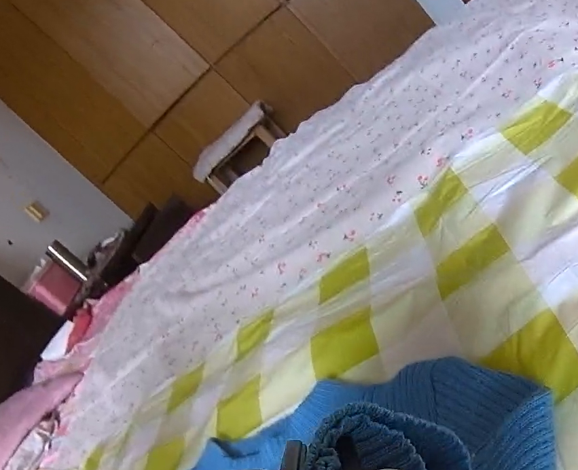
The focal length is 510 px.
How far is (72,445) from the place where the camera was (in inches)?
30.63

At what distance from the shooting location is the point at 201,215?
1.29 metres

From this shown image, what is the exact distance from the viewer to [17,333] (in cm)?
143.1

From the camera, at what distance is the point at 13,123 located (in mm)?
2242

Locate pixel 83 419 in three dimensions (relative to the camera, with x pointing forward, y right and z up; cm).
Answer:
(83.1, -38.2, -32.2)

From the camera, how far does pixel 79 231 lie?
7.186ft

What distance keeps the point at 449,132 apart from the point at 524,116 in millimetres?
103

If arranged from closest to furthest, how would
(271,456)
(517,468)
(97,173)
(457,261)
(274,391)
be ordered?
(517,468)
(271,456)
(457,261)
(274,391)
(97,173)

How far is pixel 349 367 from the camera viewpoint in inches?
13.43

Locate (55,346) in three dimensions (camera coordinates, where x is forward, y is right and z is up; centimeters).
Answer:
(138.6, -70.7, -30.7)

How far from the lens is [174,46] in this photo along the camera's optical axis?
2103 mm

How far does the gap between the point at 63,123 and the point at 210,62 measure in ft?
2.62

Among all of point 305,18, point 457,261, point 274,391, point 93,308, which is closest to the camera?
point 457,261

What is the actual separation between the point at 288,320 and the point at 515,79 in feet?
1.16

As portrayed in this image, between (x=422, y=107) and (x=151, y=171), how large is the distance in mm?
1948

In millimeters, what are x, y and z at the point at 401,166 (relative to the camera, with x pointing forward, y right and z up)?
(552, 123, 78)

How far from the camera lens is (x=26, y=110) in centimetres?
227.7

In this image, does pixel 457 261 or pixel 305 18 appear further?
pixel 305 18

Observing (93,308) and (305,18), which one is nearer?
(93,308)

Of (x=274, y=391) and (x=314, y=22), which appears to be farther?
(x=314, y=22)

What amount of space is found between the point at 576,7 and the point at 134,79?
1991 millimetres

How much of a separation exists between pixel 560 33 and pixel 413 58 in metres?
0.45

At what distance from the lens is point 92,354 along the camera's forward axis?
1.11 meters
